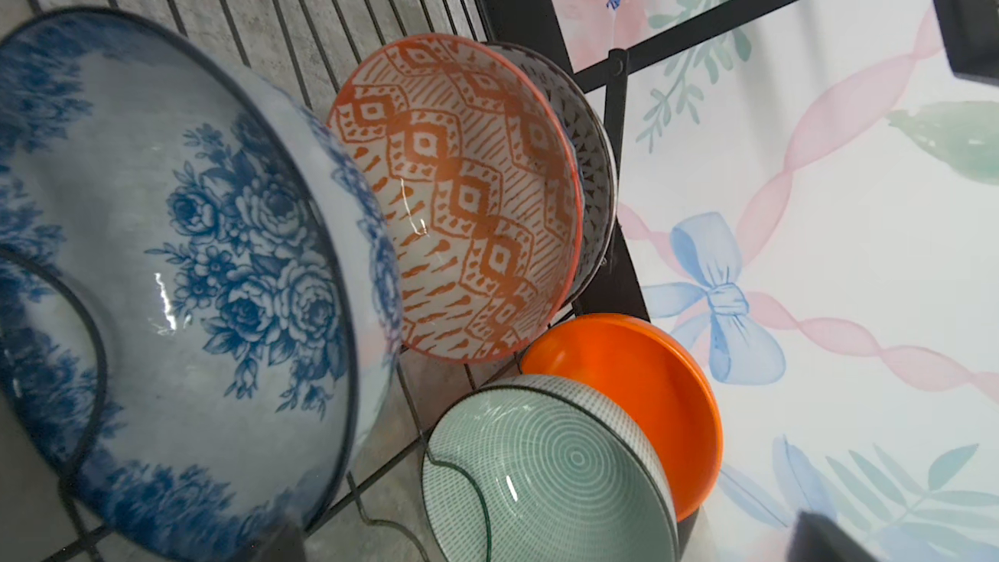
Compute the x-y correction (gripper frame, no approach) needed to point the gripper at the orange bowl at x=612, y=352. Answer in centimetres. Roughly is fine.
right by 3, down by 8
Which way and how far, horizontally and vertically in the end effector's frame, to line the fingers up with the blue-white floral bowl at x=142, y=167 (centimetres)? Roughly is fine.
left by 11, up by 4
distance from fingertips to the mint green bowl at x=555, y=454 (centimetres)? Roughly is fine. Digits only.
14
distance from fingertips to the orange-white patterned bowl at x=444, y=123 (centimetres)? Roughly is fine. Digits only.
18
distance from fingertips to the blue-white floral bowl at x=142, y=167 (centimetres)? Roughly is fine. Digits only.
14
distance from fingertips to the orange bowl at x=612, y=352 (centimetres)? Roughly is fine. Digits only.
18
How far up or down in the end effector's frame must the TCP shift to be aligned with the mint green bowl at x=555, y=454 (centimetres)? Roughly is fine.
down by 9
